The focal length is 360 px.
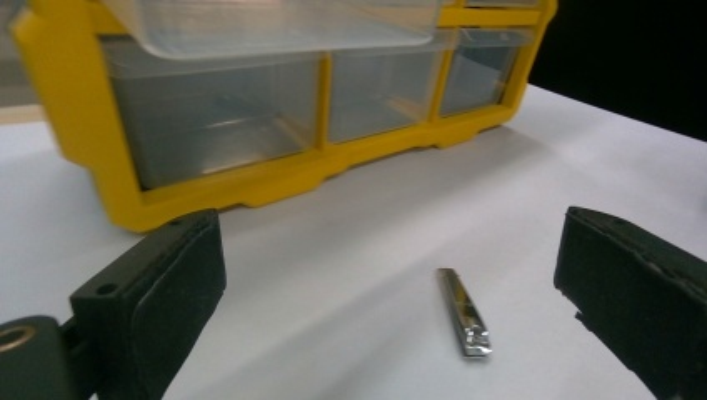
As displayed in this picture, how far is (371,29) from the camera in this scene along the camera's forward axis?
136 mm

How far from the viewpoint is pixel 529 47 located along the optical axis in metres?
0.356

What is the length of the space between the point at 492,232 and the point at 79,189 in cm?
27.6

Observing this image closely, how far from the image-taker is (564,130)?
0.425 m

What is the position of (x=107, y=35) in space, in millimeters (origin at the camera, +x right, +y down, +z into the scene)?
(-100, -67, 147)

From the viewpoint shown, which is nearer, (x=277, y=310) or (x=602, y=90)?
(x=277, y=310)

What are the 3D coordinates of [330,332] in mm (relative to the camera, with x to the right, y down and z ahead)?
(-10, 62, 169)

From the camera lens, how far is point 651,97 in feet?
2.503

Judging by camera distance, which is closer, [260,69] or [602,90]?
[260,69]

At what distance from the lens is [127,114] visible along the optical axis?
175mm

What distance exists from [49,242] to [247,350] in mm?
131

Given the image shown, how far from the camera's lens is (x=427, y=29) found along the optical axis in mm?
150

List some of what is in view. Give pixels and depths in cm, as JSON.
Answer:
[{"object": "nail clipper", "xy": [466, 310], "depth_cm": 17.9}]

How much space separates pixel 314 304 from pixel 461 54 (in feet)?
0.816

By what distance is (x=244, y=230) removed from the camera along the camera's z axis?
21.9 centimetres

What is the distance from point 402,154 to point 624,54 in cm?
74.1

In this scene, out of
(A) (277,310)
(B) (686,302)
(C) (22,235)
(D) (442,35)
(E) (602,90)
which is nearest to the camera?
(B) (686,302)

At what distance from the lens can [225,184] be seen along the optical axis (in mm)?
219
